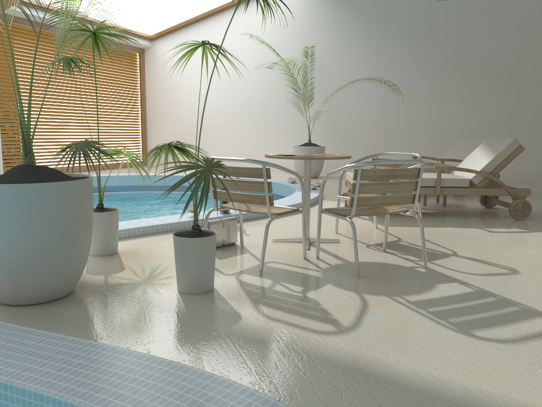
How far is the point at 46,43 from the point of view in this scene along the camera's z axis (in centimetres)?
971

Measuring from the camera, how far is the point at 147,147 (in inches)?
488

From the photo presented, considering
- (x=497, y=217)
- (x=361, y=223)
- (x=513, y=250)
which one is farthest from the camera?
(x=497, y=217)

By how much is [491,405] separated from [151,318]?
1.50 metres

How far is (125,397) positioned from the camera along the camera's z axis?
4.76ft

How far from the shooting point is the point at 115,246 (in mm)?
3467

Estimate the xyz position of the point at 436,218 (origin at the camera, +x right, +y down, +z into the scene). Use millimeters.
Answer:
(1800, 158, 5091)

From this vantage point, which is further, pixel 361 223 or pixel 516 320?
pixel 361 223

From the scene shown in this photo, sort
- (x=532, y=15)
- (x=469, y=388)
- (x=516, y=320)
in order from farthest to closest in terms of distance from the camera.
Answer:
(x=532, y=15)
(x=516, y=320)
(x=469, y=388)

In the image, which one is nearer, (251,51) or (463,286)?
(463,286)

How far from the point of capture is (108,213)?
133 inches

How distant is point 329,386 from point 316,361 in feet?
0.61

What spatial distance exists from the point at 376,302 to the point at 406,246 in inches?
55.2

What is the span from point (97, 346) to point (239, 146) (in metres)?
9.68

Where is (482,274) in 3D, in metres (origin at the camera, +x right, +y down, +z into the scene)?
(1.37, 0.46, 3.05)

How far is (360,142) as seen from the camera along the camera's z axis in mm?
10066

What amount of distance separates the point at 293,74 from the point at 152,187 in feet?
12.0

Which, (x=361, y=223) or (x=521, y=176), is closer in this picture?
(x=361, y=223)

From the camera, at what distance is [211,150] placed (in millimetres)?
11601

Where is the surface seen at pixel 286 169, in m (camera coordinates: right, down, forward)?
(0.10, -0.22, 3.08)

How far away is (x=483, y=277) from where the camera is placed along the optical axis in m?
2.98

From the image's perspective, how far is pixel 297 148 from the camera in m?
9.41

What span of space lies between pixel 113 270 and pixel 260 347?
4.83 ft
